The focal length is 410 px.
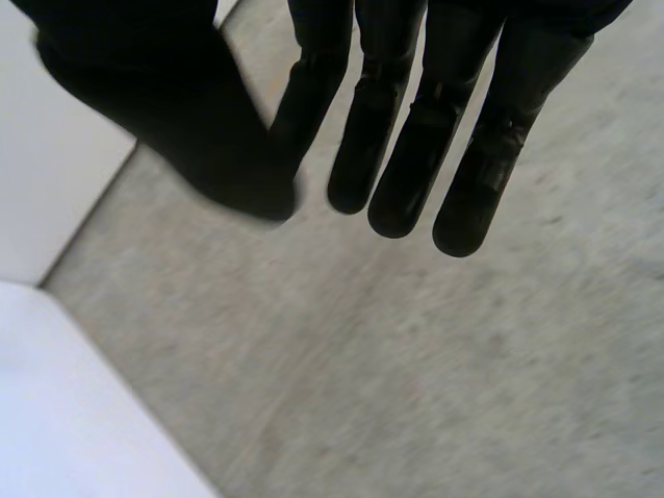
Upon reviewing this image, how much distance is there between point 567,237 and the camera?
20.39 inches

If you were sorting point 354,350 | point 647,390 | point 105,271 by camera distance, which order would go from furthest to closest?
1. point 105,271
2. point 354,350
3. point 647,390

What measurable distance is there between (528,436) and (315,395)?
0.887 feet

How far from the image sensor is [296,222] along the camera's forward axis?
667 millimetres

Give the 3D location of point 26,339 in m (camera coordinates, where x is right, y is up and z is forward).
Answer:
(-0.494, -0.146, 0.653)

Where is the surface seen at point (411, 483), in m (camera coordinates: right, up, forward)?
(0.098, -0.289, 0.504)

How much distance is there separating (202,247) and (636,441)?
0.654 metres

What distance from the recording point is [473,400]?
19.91 inches

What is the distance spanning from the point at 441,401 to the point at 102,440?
45.9 centimetres

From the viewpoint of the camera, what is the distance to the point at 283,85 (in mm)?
757

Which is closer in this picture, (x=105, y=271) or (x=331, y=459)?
(x=331, y=459)

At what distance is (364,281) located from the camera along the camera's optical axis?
23.55 inches

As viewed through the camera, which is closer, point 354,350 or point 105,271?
point 354,350

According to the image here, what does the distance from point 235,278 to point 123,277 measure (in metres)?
0.251

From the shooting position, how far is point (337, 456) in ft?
1.784

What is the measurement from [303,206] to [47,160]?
1.556ft

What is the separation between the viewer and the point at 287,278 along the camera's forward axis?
644 mm

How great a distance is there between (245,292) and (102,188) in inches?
16.59

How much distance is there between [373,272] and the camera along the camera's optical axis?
597mm

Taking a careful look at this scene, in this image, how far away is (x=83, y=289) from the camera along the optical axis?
79.7cm

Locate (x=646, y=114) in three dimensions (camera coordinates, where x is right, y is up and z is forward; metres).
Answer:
(0.404, 0.173, 0.523)

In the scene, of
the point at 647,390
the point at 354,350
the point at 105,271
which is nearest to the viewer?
the point at 647,390
